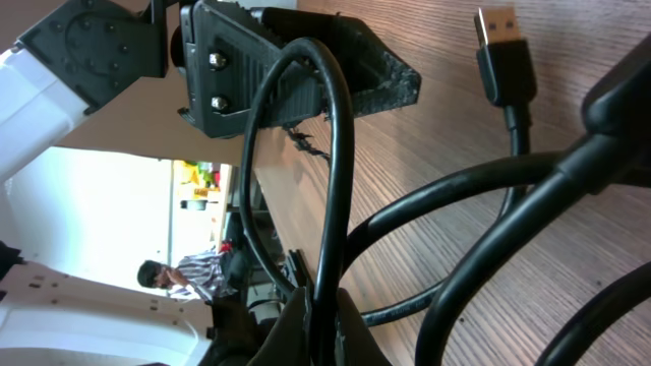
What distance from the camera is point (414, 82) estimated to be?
0.543ft

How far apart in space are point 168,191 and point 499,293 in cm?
243.4

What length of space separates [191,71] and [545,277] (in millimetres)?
228

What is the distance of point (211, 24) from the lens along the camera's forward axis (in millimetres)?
149

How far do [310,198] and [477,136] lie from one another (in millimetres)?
317

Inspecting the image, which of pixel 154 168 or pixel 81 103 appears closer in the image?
pixel 81 103

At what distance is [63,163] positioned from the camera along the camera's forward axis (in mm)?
2098

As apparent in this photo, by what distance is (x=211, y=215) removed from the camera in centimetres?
232.0

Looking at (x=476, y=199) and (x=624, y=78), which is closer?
(x=624, y=78)

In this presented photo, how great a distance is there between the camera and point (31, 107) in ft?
0.72

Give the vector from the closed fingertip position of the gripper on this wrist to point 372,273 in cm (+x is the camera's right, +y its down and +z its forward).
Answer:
(5.5, 6.4, 26.1)

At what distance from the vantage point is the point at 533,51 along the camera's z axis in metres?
0.20

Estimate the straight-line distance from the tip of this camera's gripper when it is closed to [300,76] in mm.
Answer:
90

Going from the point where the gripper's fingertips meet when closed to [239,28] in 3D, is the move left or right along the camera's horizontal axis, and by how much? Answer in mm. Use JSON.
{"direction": "left", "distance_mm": 37}

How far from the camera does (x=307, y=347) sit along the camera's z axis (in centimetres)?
6.8

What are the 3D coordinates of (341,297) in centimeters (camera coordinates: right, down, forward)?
(0.5, 2.9, 8.4)

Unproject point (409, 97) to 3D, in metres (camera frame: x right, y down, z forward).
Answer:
(0.045, -0.044, 0.170)

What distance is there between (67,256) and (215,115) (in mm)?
2870

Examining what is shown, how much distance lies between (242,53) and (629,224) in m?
0.20

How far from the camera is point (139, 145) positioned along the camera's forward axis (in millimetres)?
771

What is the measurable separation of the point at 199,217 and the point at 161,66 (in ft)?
7.49

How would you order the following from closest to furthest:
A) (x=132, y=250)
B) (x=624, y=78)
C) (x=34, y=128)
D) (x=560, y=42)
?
1. (x=624, y=78)
2. (x=560, y=42)
3. (x=34, y=128)
4. (x=132, y=250)

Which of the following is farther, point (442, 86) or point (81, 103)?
point (442, 86)

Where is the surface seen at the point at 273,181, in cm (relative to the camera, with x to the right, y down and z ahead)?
(-10.7, -0.2, 72.1)

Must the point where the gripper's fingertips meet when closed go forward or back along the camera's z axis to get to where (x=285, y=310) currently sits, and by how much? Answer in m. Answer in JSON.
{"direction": "back", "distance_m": 0.018}

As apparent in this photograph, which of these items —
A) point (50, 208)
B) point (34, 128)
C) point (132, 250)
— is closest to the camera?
point (34, 128)

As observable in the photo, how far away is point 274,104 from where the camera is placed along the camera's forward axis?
0.494 feet
